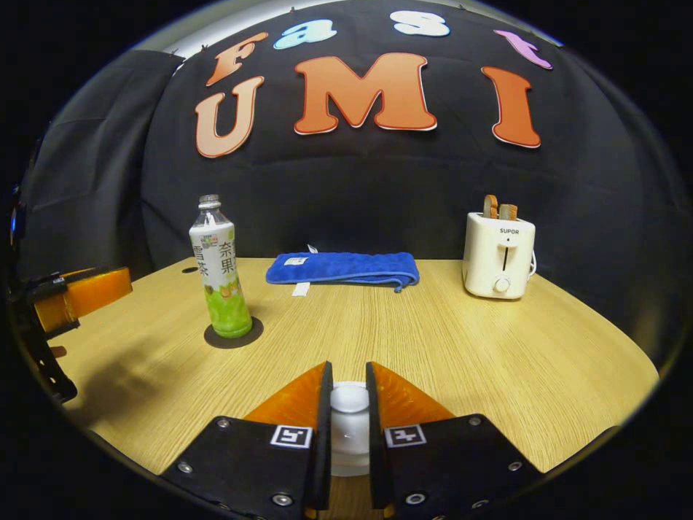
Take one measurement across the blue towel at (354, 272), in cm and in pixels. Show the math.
True span ≈ 35.3 cm
Edge pixels: (267, 272), (418, 272)
Apparent span = 418 - 267 = 151 px
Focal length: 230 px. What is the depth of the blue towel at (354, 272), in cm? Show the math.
Depth = focal length × true span / apparent span = 230 × 35.3 / 151 = 53.8 cm
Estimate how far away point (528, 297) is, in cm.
36.2
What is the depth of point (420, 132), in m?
0.481
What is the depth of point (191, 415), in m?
0.139
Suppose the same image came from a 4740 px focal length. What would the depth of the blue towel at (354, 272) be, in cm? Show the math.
Depth = focal length × true span / apparent span = 4740 × 35.3 / 151 = 1108.1 cm
